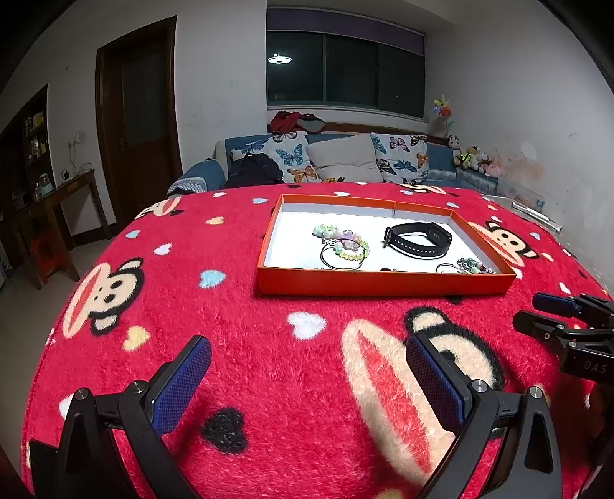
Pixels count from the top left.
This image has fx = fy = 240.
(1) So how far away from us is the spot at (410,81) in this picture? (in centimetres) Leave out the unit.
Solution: 213.1
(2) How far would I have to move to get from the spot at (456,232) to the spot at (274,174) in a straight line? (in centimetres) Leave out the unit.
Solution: 127.2
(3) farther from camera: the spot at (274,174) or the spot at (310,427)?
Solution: spot at (274,174)
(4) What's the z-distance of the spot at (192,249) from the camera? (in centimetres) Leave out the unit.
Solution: 28.7
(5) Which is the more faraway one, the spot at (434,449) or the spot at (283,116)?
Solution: spot at (283,116)
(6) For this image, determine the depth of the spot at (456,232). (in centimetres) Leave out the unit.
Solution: 33.8
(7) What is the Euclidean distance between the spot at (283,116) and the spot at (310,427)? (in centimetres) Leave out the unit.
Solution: 212.0
